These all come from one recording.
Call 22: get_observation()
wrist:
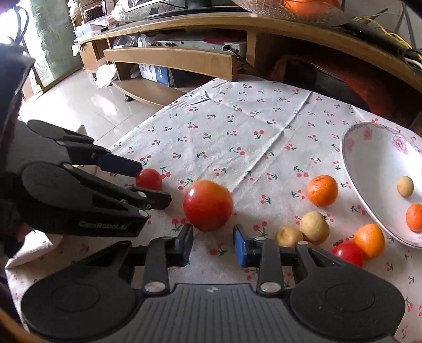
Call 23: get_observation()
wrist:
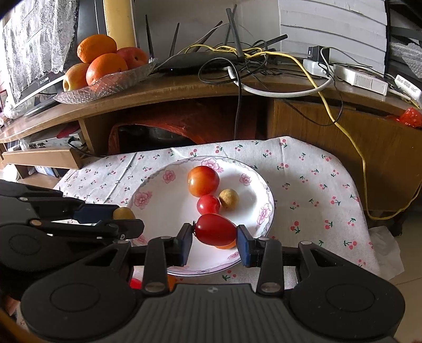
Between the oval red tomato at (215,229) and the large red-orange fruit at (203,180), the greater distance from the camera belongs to the large red-orange fruit.
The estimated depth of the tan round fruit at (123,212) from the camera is 7 inches.
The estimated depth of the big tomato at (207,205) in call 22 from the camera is 6 inches.
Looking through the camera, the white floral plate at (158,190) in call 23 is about 11 inches away.
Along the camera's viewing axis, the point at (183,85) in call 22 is 25 inches out.
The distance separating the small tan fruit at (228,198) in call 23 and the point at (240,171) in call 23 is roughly 2 inches.
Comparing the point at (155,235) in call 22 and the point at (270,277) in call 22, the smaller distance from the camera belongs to the point at (270,277) in call 22.
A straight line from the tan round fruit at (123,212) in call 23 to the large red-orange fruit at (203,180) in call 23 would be 4 inches long.
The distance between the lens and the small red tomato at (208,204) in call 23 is 9 inches.
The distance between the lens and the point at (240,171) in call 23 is 11 inches.
